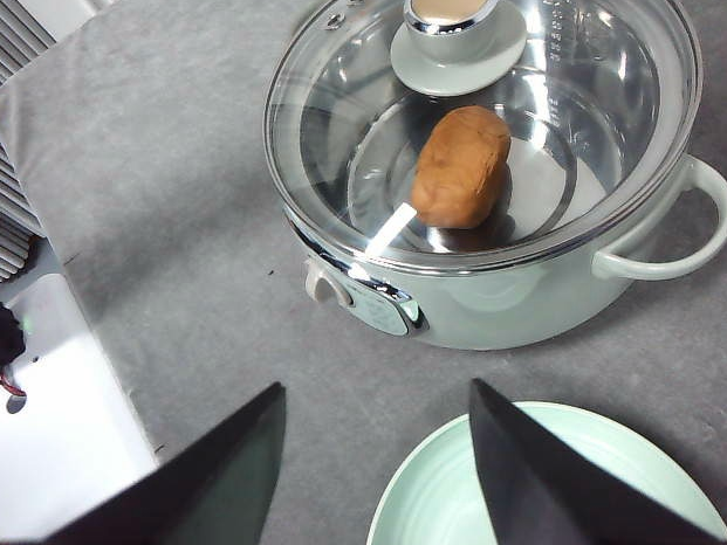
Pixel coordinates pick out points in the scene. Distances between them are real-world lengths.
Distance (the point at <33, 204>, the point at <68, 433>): 26cm
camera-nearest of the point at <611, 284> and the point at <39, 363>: The point at <611, 284>
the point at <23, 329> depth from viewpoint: 50cm
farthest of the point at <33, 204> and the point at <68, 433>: The point at <33, 204>
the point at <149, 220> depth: 51cm
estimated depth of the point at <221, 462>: 9cm
